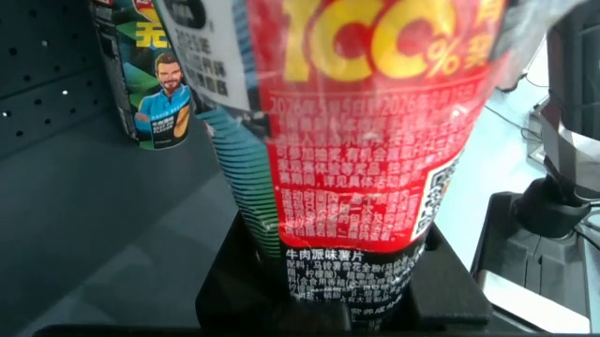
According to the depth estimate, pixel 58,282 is twenty-one centimetres from the camera.
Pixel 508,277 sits forty-one centimetres from the camera.
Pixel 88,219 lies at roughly twenty-five centimetres from the camera.
